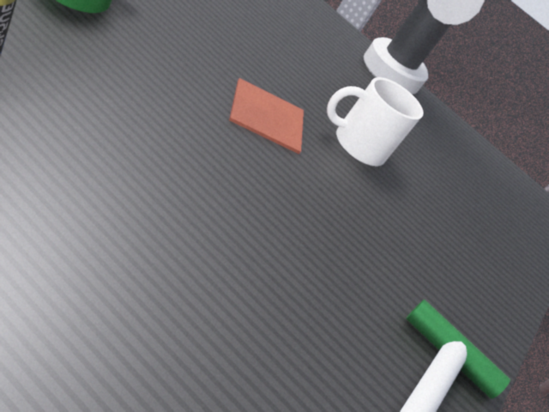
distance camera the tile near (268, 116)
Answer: Roughly 0.806 metres
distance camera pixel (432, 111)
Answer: Roughly 1.072 metres
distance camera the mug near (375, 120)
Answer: Roughly 0.816 metres
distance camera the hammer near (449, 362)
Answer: Roughly 0.623 metres
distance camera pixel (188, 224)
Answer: Roughly 0.616 metres
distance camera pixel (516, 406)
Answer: Roughly 1.689 metres
